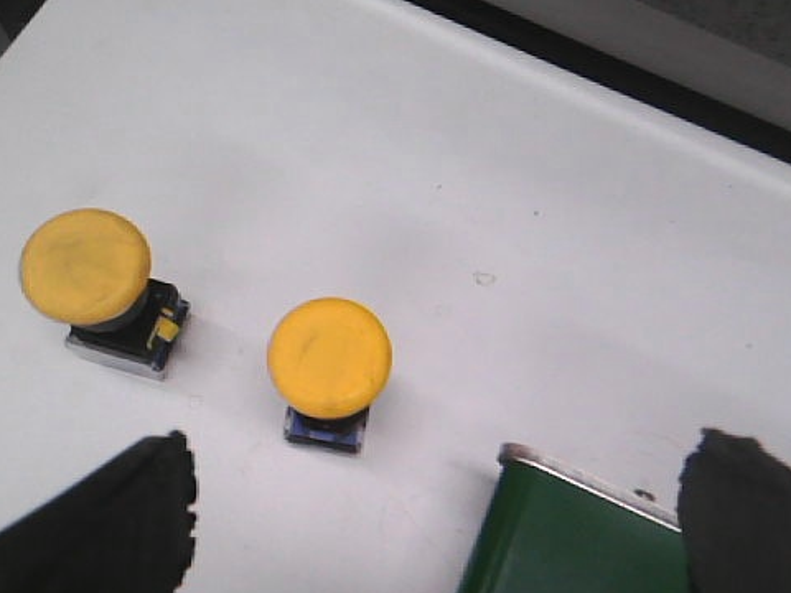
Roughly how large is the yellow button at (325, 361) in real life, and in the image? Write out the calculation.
Actual span: about 3.7 cm
Edge pixels: (287, 401), (373, 314)
Span in pixels = sqrt((373 - 287)^2 + (401 - 314)^2) = 122 px
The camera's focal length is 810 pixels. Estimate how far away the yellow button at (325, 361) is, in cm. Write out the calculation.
Distance from the camera = focal length * actual span / span in pixels = 810 * 3.7 / 122 = 24.6 cm
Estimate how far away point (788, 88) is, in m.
0.35
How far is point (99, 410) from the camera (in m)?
0.30
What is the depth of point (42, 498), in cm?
29.2
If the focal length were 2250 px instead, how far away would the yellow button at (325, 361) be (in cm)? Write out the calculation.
Distance from the camera = focal length * actual span / span in pixels = 2250 * 3.7 / 122 = 68.2 cm
